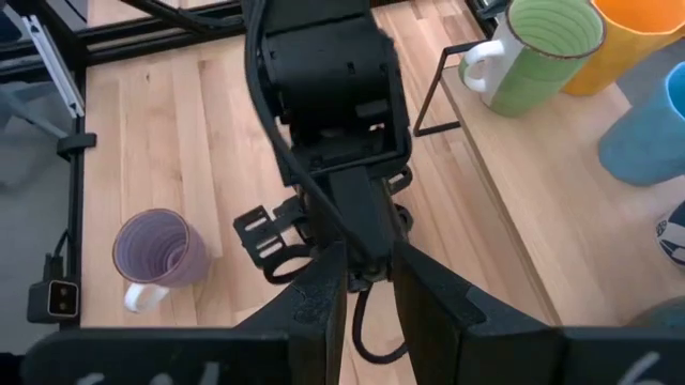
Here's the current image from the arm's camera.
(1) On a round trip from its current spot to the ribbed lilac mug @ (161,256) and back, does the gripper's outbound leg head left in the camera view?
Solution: Yes.
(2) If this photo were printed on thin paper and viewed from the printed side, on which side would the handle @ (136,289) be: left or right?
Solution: Left.
